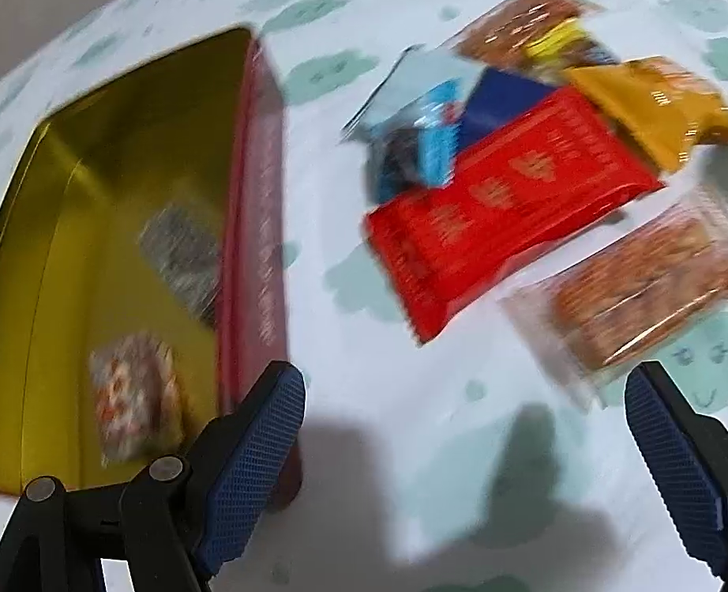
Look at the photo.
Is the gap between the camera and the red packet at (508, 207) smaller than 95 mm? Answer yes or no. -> No
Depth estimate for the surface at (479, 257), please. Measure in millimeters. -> Approximately 173 mm
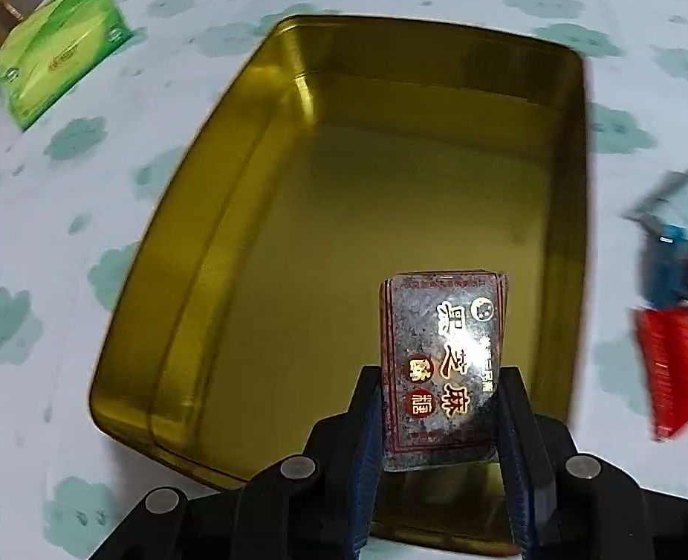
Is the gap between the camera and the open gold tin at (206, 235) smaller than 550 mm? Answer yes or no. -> Yes
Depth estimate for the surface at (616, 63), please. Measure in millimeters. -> Approximately 252 mm
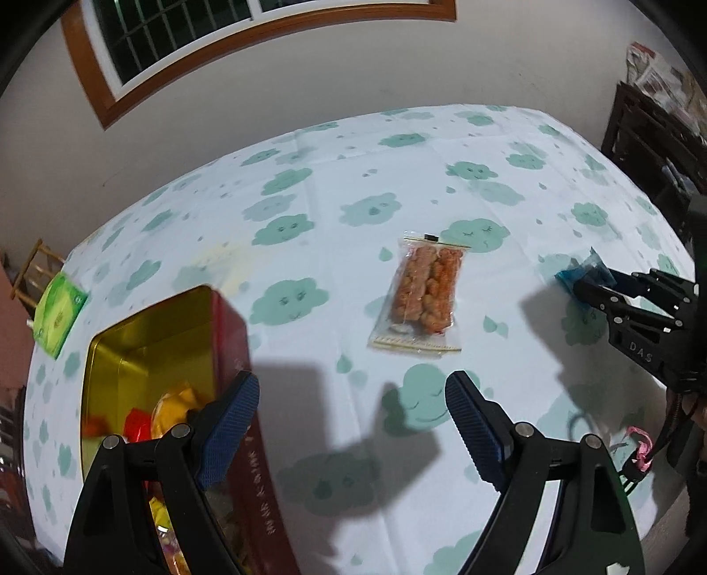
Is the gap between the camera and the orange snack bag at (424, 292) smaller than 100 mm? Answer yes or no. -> No
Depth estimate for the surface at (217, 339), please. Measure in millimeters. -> Approximately 157 mm
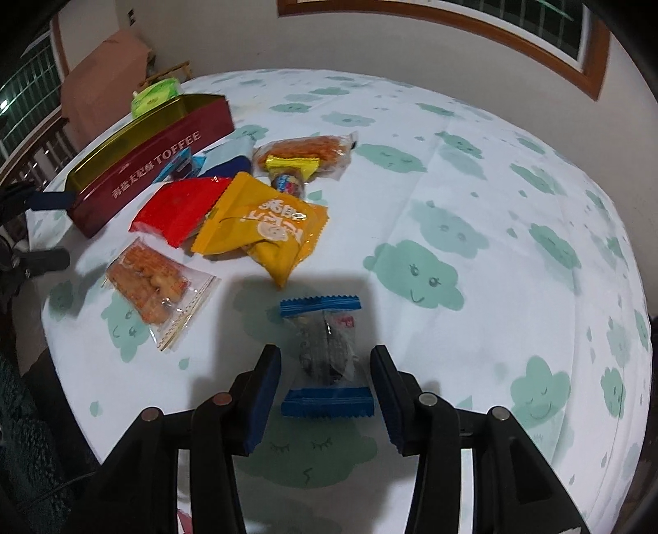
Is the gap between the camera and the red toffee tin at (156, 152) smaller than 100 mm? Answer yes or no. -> No
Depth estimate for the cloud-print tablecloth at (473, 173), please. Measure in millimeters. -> Approximately 212 mm
